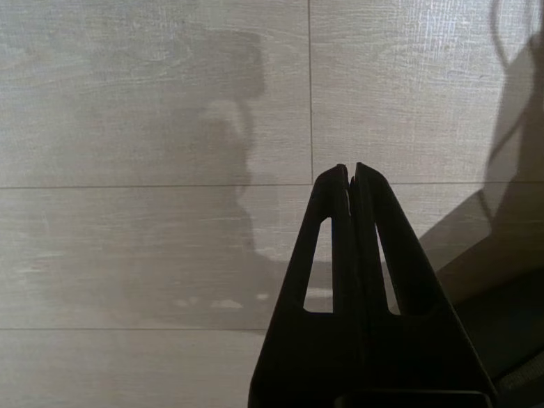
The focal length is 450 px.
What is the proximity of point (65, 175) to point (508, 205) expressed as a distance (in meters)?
0.475

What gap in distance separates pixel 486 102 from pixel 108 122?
1.238 feet

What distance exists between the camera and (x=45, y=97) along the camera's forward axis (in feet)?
1.548

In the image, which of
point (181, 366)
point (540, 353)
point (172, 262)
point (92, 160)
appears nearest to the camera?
point (540, 353)

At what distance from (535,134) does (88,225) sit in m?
0.486

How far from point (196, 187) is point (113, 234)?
0.118 meters

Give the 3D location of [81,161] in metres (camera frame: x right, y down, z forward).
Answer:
(-0.200, -0.045, 0.497)

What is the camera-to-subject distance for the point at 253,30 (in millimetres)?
422

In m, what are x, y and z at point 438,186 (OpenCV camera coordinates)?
(0.176, -0.019, 0.467)

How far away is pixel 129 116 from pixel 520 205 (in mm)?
418

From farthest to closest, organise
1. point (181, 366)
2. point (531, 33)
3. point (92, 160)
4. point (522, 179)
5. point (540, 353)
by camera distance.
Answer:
point (181, 366), point (92, 160), point (522, 179), point (531, 33), point (540, 353)

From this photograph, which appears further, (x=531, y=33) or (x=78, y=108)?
(x=78, y=108)

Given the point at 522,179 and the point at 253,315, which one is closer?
the point at 522,179

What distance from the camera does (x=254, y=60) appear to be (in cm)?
43.3

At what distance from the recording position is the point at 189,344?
592 mm

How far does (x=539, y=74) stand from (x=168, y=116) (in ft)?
1.189

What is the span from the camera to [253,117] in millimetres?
457

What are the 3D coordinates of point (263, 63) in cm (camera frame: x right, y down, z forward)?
(-0.7, -13.4, 43.4)

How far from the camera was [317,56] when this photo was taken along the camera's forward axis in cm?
42.5

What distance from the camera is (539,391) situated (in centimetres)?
29.6

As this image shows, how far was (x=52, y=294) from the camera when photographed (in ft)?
1.901

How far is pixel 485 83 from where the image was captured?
418mm

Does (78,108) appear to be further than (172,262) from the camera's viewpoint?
No
